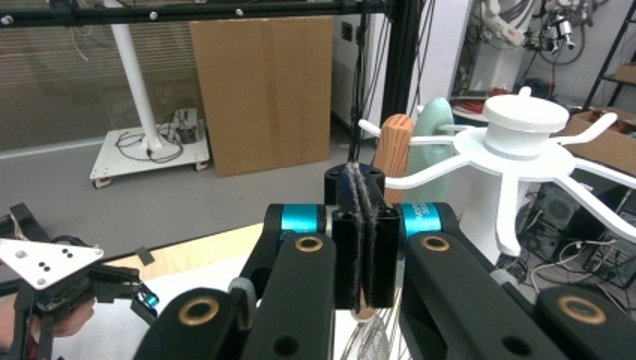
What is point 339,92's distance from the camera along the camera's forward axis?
2337 mm

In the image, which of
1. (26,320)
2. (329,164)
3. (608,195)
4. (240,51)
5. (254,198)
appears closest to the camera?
(26,320)

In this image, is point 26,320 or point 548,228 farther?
point 548,228

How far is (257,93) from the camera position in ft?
5.906

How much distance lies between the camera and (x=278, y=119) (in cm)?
191.4

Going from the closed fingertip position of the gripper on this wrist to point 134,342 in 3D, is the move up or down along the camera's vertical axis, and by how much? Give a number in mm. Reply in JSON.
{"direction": "down", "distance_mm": 238}

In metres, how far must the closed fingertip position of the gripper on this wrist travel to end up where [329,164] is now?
2.019

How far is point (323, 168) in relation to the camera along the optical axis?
2086 millimetres

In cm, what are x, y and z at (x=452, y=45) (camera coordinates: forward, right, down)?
(209.4, 86.3, -86.1)

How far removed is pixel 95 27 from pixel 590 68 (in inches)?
137.39

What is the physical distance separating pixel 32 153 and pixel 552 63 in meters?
4.010

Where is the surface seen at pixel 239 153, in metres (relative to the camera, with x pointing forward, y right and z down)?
(1.954, -0.473, -0.152)

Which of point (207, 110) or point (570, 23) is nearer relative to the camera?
point (207, 110)

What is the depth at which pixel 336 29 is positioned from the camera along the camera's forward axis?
7.047ft

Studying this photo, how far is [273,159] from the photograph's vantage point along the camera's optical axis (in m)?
2.043

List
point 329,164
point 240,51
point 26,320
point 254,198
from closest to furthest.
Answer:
point 26,320
point 240,51
point 254,198
point 329,164

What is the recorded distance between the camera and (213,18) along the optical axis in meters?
0.992

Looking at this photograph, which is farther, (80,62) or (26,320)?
(80,62)

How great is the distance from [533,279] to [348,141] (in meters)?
1.401

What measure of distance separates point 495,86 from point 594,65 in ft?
2.211

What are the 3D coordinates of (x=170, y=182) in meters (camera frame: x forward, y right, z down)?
(1.950, -0.888, 0.019)

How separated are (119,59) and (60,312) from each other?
2.305 m

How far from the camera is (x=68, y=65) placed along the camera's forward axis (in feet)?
6.819

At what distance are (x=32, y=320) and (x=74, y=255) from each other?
0.082 meters

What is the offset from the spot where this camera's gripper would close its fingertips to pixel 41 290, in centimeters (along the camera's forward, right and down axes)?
(20.8, -28.3, 10.3)

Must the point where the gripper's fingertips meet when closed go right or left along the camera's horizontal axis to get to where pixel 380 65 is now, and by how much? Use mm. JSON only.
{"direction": "right", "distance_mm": 293}

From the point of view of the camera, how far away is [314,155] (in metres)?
2.129
